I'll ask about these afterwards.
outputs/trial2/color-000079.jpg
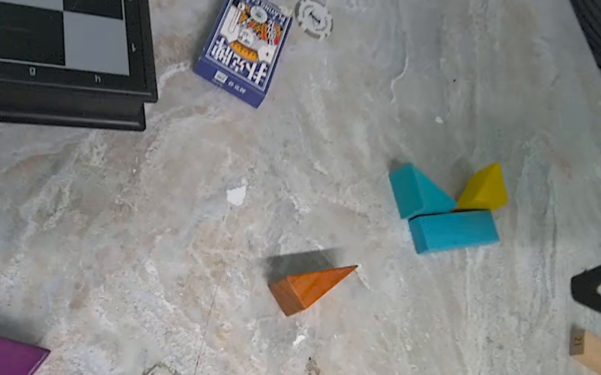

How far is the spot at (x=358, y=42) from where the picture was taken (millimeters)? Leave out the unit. 508
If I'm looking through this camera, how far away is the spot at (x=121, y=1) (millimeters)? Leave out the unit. 346
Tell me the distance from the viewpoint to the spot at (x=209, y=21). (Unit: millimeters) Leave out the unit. 429
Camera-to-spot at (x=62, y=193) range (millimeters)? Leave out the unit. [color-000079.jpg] 317
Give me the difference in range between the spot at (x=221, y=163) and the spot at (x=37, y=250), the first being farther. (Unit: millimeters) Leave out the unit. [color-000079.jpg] 88
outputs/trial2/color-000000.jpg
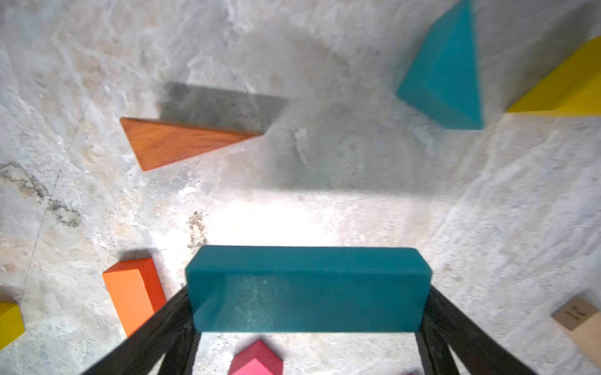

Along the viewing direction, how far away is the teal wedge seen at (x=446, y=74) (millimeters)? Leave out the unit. 106
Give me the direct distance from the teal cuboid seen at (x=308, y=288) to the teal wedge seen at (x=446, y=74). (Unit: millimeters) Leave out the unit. 115
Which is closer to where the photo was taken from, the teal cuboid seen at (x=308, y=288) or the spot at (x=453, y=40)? teal cuboid seen at (x=308, y=288)
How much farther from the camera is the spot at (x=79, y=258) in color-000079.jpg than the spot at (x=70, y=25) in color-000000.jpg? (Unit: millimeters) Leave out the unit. 193
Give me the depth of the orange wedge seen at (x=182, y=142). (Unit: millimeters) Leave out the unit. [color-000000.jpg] 110
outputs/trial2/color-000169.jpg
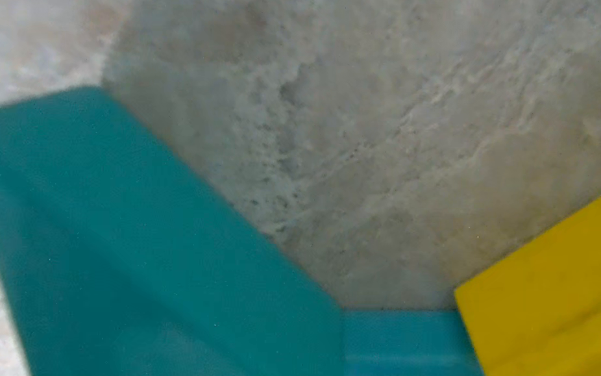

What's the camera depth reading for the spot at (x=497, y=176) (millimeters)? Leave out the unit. 77
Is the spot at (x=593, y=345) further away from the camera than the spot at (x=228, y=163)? No.
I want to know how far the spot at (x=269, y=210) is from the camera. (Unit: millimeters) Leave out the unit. 81
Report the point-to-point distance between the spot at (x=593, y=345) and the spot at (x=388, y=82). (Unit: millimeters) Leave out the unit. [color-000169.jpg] 48
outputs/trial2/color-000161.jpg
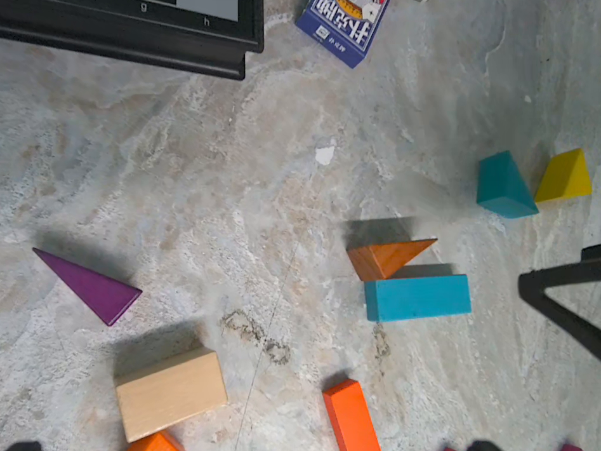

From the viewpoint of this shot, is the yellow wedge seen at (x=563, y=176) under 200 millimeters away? No.
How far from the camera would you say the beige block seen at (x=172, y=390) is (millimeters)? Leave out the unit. 234
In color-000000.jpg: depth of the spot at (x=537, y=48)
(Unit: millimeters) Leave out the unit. 130
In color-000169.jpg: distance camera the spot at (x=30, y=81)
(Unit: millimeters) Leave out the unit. 77
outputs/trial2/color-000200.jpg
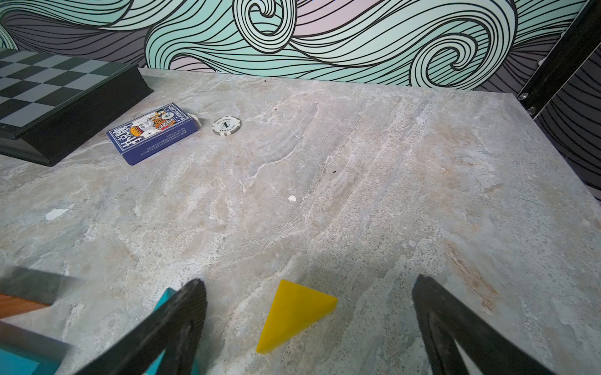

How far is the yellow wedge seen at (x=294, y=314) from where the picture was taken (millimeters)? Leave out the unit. 144
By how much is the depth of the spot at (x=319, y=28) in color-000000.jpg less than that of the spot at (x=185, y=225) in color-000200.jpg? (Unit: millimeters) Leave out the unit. 86
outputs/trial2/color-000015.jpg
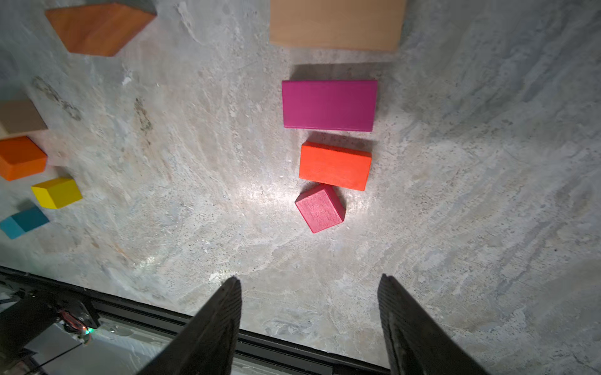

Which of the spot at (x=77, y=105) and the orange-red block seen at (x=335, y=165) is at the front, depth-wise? orange-red block seen at (x=335, y=165)
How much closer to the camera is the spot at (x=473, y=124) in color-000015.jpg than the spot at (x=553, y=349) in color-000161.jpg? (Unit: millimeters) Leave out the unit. 279
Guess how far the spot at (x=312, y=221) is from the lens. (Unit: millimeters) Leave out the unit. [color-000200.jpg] 208
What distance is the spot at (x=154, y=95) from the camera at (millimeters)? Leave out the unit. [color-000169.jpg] 76
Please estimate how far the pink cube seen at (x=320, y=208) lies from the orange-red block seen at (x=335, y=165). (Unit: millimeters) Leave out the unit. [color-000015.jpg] 35
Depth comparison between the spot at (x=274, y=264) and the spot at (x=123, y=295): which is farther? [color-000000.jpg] spot at (x=123, y=295)
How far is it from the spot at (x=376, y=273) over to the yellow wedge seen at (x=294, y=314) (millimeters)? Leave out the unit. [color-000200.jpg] 75
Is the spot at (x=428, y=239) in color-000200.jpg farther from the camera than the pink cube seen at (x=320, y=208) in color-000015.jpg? Yes.
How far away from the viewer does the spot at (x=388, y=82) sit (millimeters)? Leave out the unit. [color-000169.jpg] 73
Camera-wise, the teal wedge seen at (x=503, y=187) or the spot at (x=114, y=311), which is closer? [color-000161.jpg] spot at (x=114, y=311)
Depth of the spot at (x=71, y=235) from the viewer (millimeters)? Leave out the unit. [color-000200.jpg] 204
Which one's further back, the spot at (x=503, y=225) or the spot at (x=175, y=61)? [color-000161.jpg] spot at (x=503, y=225)
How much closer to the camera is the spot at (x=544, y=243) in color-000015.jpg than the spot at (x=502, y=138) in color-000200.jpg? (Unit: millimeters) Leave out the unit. 132
